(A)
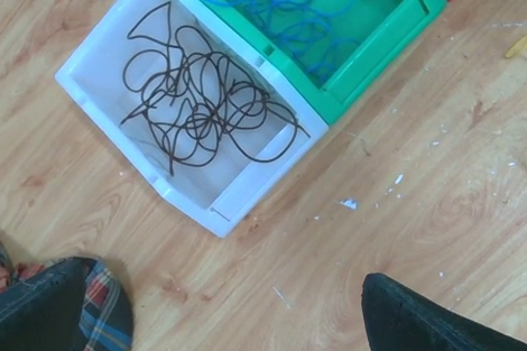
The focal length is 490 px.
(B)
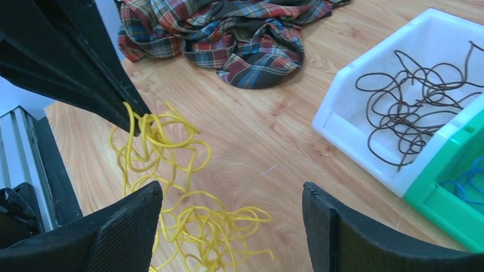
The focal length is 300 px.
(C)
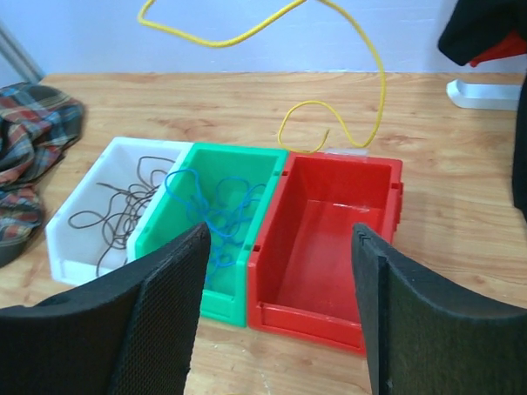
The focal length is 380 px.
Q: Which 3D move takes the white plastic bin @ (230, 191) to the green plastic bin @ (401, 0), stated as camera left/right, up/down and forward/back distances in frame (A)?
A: 5.2 inches to the right, then 5.8 inches up, then 0.0 inches forward
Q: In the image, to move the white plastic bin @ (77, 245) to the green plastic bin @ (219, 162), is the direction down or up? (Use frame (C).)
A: up
